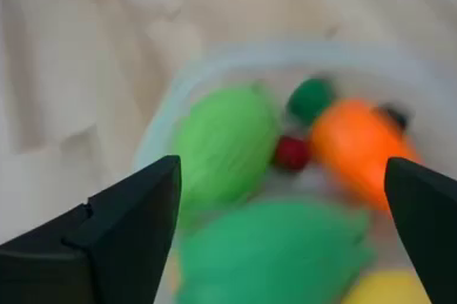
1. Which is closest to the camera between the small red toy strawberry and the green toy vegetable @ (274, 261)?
green toy vegetable
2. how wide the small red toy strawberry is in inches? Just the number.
0.8
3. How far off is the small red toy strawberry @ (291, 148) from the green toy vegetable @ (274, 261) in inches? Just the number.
2.9
